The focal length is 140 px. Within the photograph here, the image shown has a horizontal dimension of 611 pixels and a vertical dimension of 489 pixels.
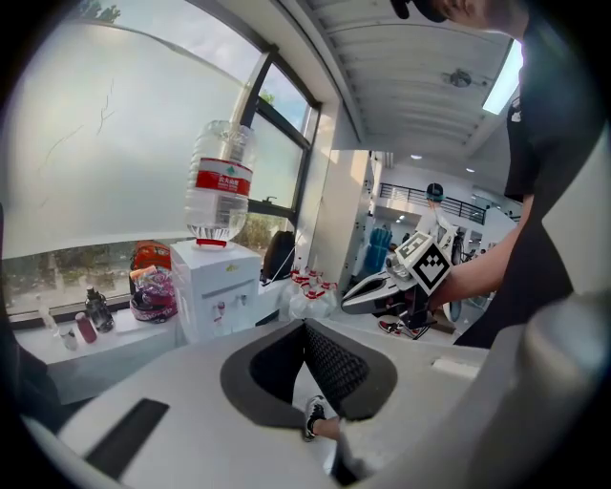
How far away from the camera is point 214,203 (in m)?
0.427

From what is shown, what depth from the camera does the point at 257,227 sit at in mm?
1474

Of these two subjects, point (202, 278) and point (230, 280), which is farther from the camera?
point (230, 280)

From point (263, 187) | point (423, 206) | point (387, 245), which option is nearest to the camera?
point (263, 187)

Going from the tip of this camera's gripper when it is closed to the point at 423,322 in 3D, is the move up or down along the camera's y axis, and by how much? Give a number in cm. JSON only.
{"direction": "down", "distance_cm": 8.7}

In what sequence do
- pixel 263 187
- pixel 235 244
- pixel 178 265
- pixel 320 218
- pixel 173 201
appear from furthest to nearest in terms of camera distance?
pixel 320 218, pixel 263 187, pixel 173 201, pixel 235 244, pixel 178 265

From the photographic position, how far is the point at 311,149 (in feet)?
5.105

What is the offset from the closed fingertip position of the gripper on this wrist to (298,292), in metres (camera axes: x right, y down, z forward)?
(-0.063, 0.341, 1.043)

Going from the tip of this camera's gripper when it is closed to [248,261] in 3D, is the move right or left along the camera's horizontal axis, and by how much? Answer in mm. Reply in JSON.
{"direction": "left", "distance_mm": 233}

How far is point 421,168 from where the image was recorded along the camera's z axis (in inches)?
203.14

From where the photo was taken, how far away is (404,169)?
18.264ft

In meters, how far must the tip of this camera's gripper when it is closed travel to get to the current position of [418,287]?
0.181

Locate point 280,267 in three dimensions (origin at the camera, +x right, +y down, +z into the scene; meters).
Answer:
(-0.237, 0.220, 1.356)

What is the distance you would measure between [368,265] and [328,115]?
2922 mm

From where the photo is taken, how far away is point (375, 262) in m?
3.057

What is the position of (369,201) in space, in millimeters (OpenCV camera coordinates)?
(882, -598, 1822)

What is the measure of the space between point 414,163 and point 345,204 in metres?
6.789

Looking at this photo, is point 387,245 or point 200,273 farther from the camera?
point 387,245

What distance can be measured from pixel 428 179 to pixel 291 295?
766.3cm

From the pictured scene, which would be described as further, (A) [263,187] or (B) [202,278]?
(A) [263,187]

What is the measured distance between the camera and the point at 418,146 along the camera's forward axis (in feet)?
6.100

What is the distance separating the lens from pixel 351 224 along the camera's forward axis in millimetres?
1423

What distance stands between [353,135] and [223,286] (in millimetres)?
2671

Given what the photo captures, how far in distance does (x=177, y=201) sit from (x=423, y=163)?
26.884ft

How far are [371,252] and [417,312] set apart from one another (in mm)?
3192

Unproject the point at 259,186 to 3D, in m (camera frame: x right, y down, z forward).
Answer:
(-0.407, -0.518, 1.199)

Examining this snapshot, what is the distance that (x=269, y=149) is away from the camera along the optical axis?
1.144m
